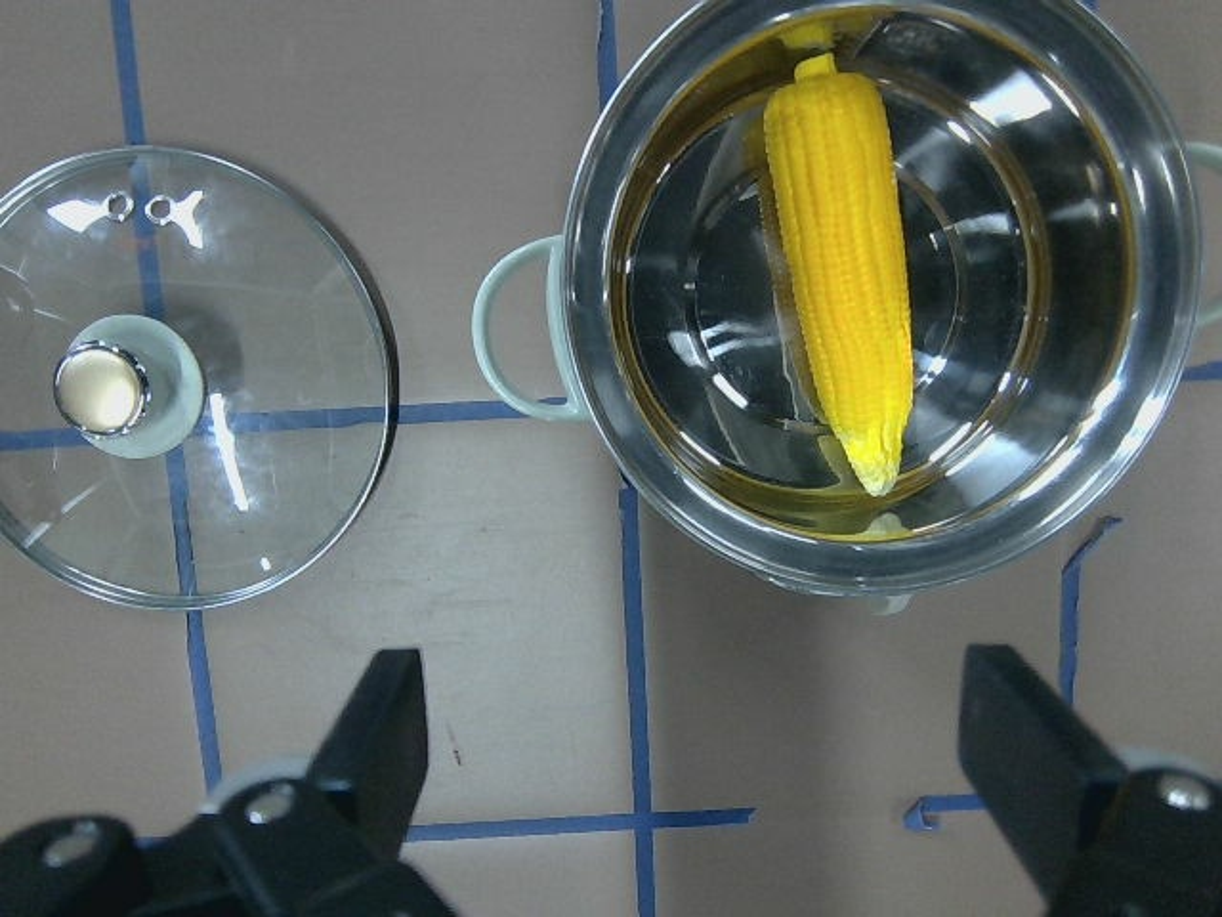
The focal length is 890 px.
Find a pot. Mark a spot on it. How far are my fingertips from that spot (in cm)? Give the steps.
Where the fingertips would meet: at (690, 672), depth: about 15.9 cm
Pot: at (1051, 201), depth: about 37.5 cm
Ahead = object depth - fingertip depth = 37.5 - 15.9 = 21.6 cm
Right of the fingertips: about 16.7 cm
Down from the fingertips: about -14.6 cm
Straight-line distance = sqrt(ahead^2 + right^2 + down^2) = sqrt(21.6^2 + 16.7^2 + (-14.6)^2) = 31.0 cm
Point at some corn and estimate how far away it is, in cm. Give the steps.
Location: (825, 123)
Edges: (813, 57), (882, 493)
Span in the image = sqrt((882 - 813)^2 + (493 - 57)^2) = 441 px
Physical span: about 18.6 cm
Distance from the camera = focal length * physical span / span in the image = 890 * 18.6 / 441 = 37.5 cm
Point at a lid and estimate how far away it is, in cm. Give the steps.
Location: (201, 381)
Edges: (198, 153), (198, 606)
Span in the image = 606 - 153 = 453 px
Physical span: about 23.5 cm
Distance from the camera = focal length * physical span / span in the image = 890 * 23.5 / 453 = 46.2 cm
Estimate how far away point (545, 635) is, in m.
0.486
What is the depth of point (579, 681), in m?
0.490
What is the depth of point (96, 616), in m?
0.482
